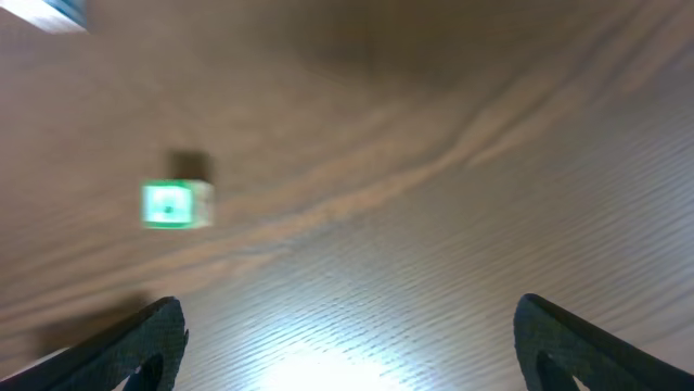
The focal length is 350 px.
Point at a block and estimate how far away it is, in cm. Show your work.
Location: (177, 199)
Opposite edges: (177, 180), (177, 228)
Span in pixels = 228 - 180 = 48 px
Real span ~ 3.1 cm
Depth = focal length * real span / span in pixels = 350 * 3.1 / 48 = 22.6 cm
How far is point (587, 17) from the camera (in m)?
0.243
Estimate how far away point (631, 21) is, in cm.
24.2
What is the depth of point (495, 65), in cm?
24.5
